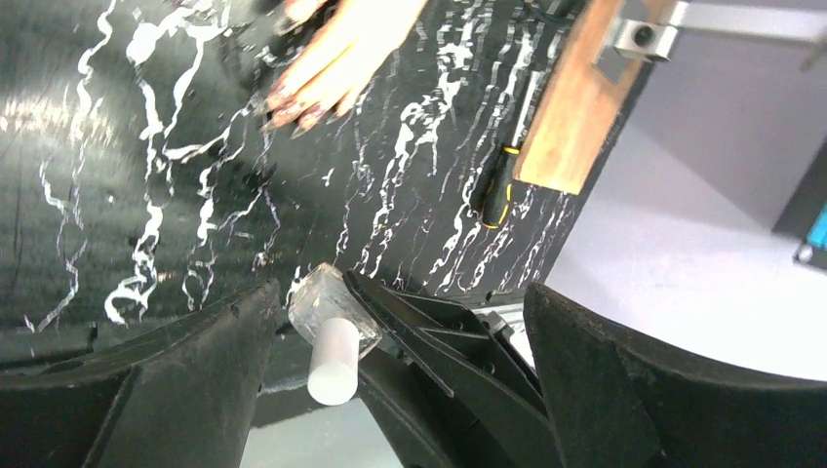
Moving forward 10 centimetres along where it's aimed, does the hand stay short of the screwdriver at (497,195)?
[A] Yes [B] No
[A]
can u tell if the screwdriver at (497,195) is left or right of gripper
[A] left [B] right
[B]
Say whether the arm needs to shift left or right to align with the white cap at (334,361).
[A] left [B] right
[A]
